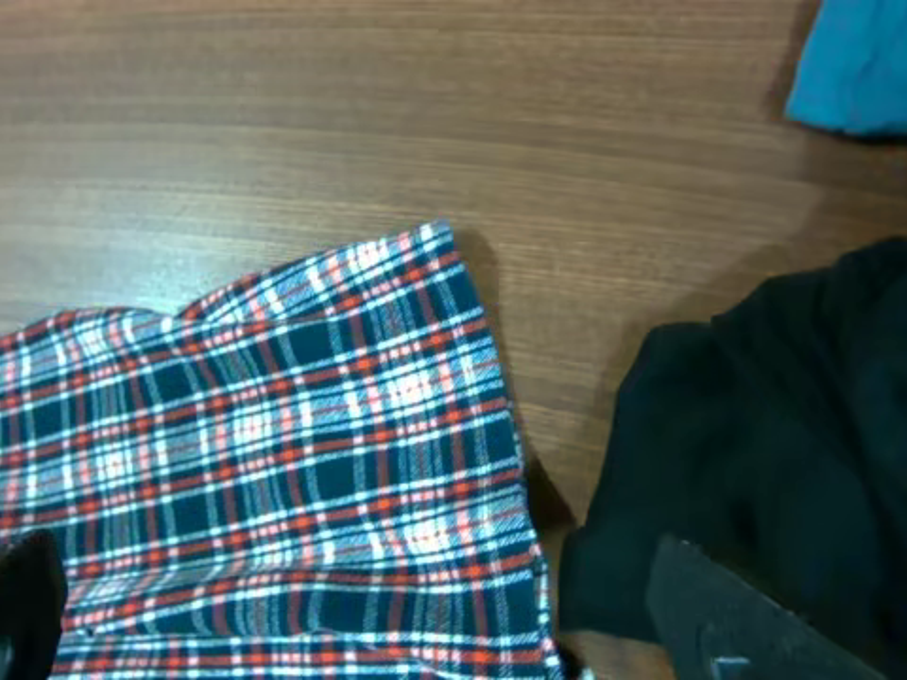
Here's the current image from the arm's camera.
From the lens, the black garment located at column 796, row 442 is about 198 mm away.
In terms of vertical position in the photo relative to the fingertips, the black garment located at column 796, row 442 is further up.
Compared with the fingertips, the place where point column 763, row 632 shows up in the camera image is lower.
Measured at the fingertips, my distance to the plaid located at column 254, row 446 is 239 mm.
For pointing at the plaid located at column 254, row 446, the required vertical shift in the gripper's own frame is down.
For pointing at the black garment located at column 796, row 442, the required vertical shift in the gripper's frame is down.
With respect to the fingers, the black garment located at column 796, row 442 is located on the right.
